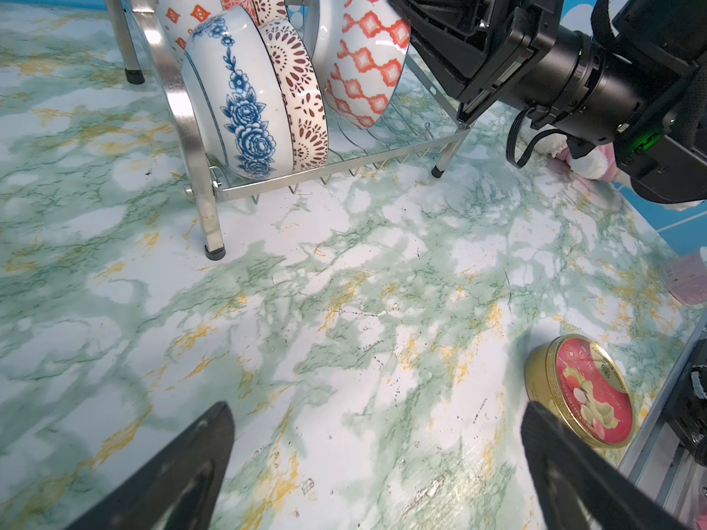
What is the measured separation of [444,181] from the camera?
1.414 ft

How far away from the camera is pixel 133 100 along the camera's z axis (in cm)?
33.1

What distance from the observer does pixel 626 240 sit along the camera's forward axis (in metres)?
0.513

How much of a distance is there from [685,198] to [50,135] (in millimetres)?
527

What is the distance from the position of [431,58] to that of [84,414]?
330 mm

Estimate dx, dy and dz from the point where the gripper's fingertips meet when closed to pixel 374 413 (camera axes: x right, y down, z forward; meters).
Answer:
(0.013, 0.073, 0.161)

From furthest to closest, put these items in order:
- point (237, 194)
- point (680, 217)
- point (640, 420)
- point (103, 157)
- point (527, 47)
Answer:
1. point (680, 217)
2. point (640, 420)
3. point (103, 157)
4. point (237, 194)
5. point (527, 47)

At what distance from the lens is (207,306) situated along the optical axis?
25.9 centimetres

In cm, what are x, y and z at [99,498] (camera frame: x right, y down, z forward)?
(-15.0, 13.0, 19.4)

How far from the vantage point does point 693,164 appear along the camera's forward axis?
180 millimetres

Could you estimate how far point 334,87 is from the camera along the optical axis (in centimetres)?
22.6

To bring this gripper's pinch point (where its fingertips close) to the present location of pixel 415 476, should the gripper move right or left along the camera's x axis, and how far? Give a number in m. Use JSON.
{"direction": "right", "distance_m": 0.045}

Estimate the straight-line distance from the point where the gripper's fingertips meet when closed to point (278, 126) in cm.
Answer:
17.9

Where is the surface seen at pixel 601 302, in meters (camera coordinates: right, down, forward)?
(0.362, 0.051, 0.413)

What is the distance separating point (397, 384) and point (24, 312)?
0.284m

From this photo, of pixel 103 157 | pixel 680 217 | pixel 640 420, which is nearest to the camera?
pixel 103 157

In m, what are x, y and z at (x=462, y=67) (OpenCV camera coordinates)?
(0.077, -0.130, 0.197)

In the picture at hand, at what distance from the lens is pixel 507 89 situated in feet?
0.654

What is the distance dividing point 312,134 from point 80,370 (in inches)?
8.76

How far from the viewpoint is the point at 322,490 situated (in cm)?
22.6

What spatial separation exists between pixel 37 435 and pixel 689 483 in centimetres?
59.1

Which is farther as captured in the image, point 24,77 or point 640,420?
point 640,420

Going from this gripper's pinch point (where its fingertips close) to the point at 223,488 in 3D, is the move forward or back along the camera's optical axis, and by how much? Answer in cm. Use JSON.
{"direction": "forward", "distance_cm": 11.4}

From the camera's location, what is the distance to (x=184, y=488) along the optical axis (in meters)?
0.083

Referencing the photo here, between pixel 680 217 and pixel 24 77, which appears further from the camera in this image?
pixel 680 217

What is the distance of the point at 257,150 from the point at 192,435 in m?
0.175
